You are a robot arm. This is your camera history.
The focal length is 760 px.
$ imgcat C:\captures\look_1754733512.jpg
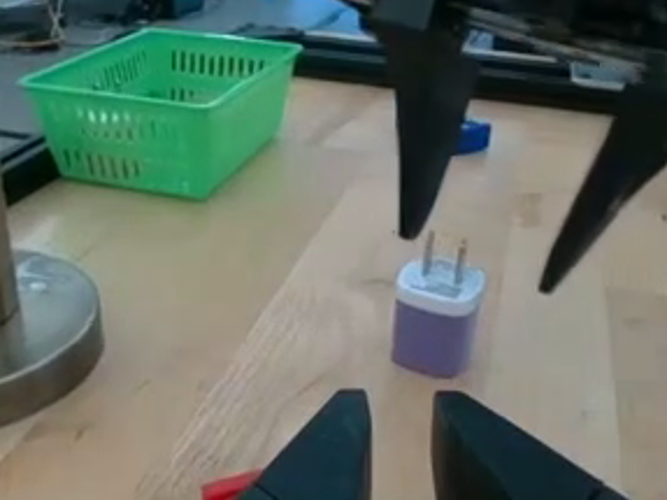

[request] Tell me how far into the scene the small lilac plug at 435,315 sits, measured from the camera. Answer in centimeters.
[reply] approx. 26.7 centimetres
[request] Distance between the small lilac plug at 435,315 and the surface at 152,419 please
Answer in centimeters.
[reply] approx. 10.4 centimetres
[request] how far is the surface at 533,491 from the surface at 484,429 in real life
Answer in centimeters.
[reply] approx. 1.7 centimetres
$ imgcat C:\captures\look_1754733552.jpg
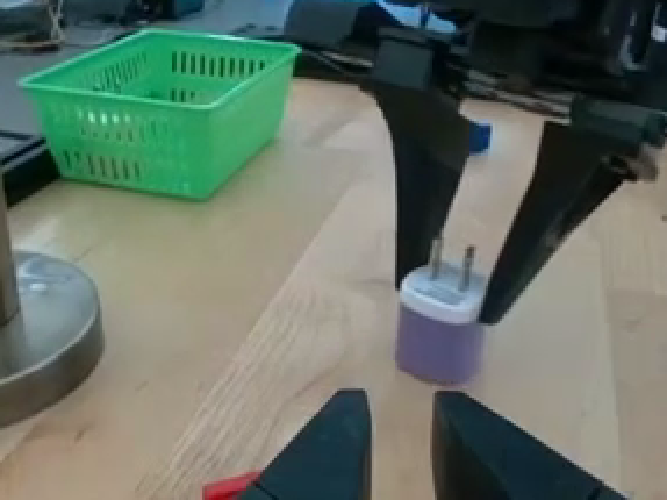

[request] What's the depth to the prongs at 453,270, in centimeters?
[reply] approx. 28.0 centimetres
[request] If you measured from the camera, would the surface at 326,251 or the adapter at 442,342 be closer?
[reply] the adapter at 442,342
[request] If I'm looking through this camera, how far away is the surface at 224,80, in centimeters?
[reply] approx. 51.1 centimetres
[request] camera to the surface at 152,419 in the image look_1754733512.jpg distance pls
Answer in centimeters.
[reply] approx. 25.1 centimetres
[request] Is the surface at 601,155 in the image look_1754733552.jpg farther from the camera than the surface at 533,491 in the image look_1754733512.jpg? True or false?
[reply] true
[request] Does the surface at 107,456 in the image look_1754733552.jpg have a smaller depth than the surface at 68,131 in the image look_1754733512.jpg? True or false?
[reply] true
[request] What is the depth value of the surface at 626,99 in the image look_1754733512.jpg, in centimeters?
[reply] approx. 22.2 centimetres
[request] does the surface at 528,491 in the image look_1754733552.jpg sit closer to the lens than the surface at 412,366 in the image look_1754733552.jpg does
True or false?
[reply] true
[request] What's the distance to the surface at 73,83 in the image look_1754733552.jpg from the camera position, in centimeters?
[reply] approx. 43.0 centimetres
